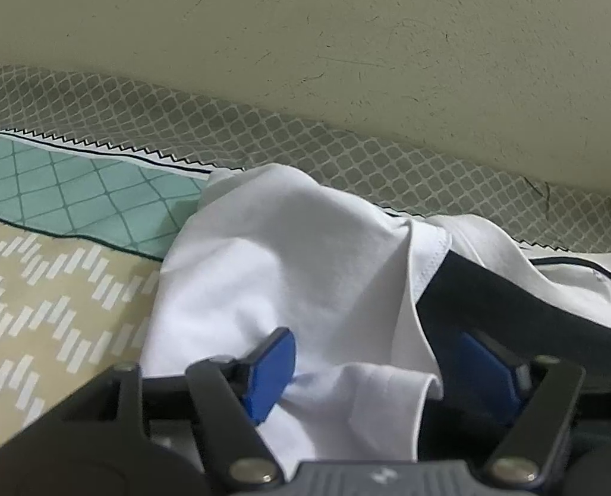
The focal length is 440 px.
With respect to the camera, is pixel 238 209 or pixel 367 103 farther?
pixel 367 103

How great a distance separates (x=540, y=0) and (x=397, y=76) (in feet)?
0.379

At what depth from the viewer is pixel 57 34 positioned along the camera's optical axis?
11.26 inches

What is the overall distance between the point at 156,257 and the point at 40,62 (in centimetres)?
26.0

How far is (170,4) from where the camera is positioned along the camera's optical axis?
270 millimetres

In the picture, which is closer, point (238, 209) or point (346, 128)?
point (238, 209)

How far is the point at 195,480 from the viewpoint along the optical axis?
58mm

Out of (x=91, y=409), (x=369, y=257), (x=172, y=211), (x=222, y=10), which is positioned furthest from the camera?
(x=222, y=10)

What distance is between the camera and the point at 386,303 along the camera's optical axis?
153 millimetres

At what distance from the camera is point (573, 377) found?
0.261 feet

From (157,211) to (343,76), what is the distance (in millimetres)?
162

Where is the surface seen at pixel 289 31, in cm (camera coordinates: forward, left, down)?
(27.3, 1.5, -14.7)

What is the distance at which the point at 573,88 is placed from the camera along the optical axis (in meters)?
0.255

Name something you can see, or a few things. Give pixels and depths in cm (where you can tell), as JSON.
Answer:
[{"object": "cream wall", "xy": [314, 35], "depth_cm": 27.3}, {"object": "teal band", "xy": [16, 190]}]

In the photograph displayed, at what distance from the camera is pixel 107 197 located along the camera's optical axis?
0.208 metres

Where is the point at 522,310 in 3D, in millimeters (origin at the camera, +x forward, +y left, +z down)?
(159, -86, 26)

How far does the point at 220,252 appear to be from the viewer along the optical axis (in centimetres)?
15.9

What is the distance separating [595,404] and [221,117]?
0.274 meters
